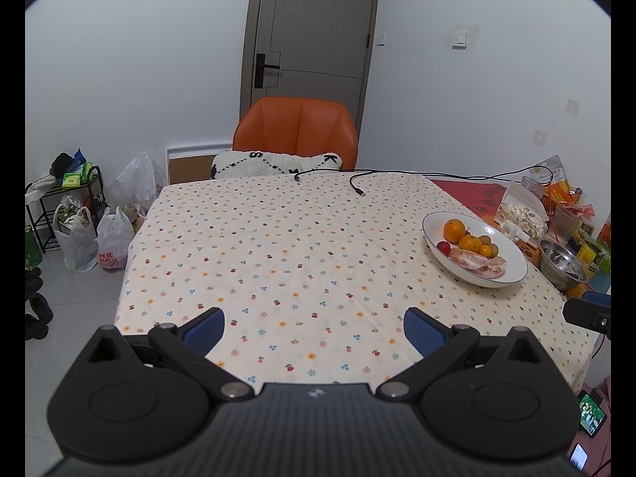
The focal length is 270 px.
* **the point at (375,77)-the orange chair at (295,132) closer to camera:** orange chair at (295,132)
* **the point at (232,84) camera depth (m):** 1.45
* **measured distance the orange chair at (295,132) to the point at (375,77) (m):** 1.05
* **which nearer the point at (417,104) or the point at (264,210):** point at (264,210)
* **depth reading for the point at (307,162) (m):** 0.96
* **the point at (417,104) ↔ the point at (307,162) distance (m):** 0.85
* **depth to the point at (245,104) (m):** 1.54
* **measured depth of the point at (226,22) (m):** 1.18
